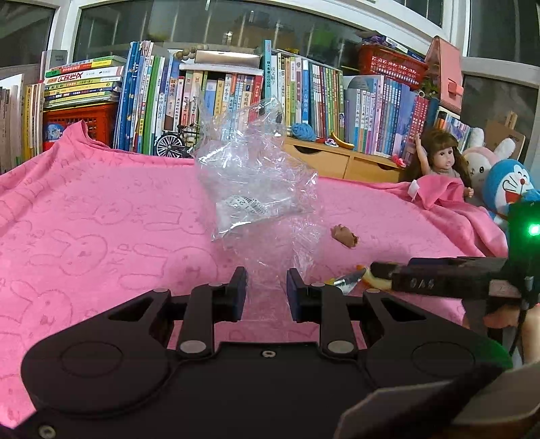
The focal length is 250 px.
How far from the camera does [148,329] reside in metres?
0.063

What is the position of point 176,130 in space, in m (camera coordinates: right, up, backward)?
(-0.220, 0.199, -0.562)

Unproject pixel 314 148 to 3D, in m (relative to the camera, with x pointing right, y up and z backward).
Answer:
(0.117, 0.160, -0.612)

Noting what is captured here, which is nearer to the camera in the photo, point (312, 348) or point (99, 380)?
point (99, 380)

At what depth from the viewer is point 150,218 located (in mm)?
324

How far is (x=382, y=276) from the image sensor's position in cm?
23.1

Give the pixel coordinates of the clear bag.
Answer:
(256,182)

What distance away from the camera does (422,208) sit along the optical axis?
21.19 inches

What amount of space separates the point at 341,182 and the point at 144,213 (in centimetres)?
46.6

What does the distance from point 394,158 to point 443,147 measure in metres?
0.152

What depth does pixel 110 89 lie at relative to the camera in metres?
0.444

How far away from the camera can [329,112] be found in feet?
2.081

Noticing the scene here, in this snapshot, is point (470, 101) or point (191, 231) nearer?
point (191, 231)

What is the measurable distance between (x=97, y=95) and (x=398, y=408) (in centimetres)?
65.9

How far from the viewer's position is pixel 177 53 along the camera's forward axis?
51.8 cm

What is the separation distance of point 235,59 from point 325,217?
16.76 inches

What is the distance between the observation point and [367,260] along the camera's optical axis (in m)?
0.330

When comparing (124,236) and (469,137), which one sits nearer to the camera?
(124,236)
